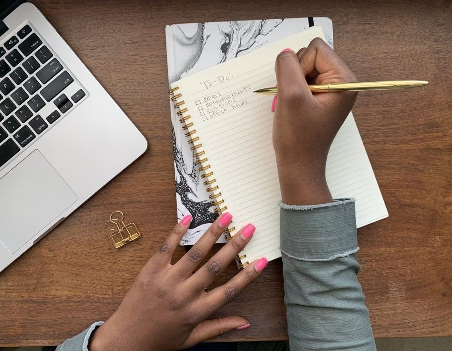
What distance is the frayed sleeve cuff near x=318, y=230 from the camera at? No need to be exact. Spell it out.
five hundred seven millimetres

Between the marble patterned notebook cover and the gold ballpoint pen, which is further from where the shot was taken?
the marble patterned notebook cover

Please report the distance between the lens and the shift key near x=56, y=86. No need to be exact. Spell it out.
five hundred forty-three millimetres

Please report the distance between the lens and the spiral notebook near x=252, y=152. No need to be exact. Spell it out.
five hundred fifty-five millimetres

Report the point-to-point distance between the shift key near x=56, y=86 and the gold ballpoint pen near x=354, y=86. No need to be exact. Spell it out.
three hundred seven millimetres

